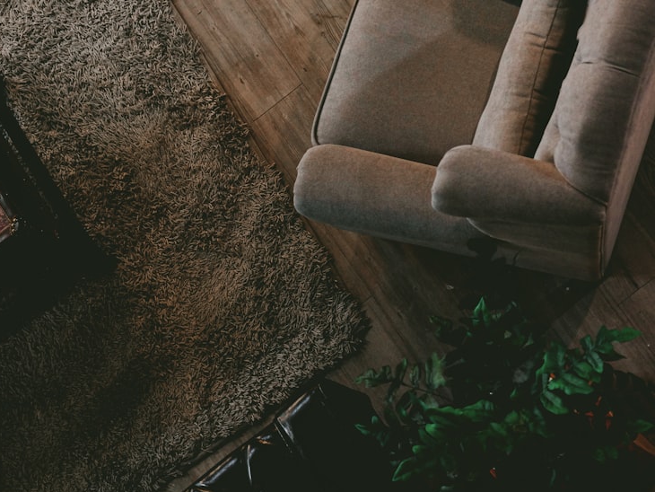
(1) How wide must the gripper open to fit around the armchair armrest located at (508, 190)? Give it in feet. Tell me briefly.
Solution: Just about 0.6 ft.
(2) What's the range from the camera to the armchair armrest located at (508, 190)? Give it in feet. Tell me briefly.
Solution: 7.3 ft.
